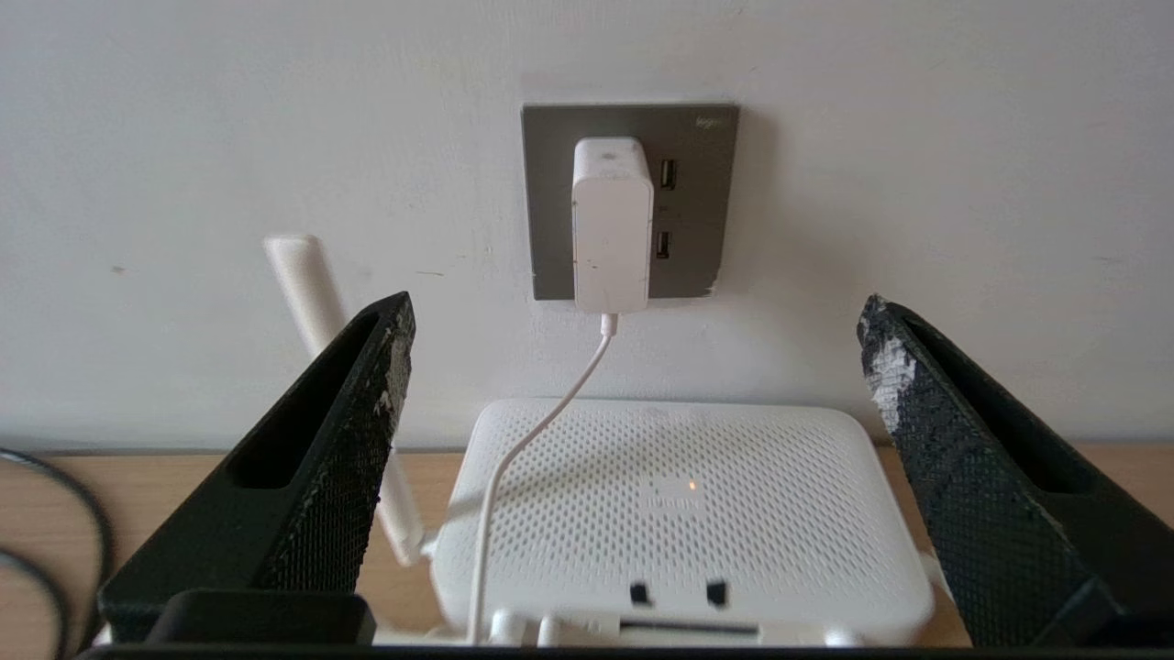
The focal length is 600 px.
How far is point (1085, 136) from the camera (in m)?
0.224
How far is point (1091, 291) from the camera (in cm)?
25.8
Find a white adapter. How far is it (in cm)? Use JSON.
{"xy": [609, 184], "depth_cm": 19.4}
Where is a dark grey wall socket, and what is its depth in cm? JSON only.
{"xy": [686, 134], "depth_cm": 22.5}
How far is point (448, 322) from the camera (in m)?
0.281
